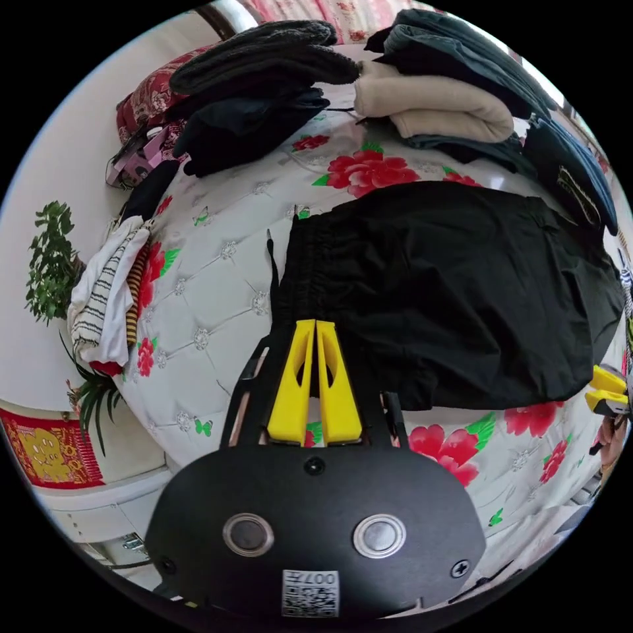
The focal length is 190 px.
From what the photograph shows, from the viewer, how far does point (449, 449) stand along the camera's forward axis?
0.14m

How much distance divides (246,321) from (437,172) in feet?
1.24

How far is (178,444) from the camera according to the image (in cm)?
21.3

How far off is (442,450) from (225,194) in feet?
1.77

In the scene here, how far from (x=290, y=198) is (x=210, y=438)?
0.38 meters

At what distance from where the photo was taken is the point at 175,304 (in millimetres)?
270

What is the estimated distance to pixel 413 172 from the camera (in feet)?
0.71

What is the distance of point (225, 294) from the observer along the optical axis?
0.800 ft

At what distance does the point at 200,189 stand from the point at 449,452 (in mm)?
680

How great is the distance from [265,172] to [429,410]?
46.4 cm

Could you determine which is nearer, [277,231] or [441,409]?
[441,409]

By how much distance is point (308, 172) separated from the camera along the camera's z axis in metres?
0.26

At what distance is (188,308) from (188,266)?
0.273 feet

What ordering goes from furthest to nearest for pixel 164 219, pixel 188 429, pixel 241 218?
pixel 164 219, pixel 241 218, pixel 188 429

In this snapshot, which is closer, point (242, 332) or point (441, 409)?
point (441, 409)

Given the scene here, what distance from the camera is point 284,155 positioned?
0.954ft

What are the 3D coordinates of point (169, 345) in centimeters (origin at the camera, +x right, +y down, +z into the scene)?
(-25.4, 4.2, 25.6)

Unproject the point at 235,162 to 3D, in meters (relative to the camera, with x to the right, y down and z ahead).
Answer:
(-0.191, -0.368, 0.311)

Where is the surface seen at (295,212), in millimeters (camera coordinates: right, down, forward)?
(-33, -159, 245)

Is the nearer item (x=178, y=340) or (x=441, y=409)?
(x=441, y=409)

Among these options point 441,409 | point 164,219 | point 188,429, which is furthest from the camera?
point 164,219

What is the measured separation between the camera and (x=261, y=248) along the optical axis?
0.802 feet

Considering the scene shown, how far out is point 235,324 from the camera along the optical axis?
230mm
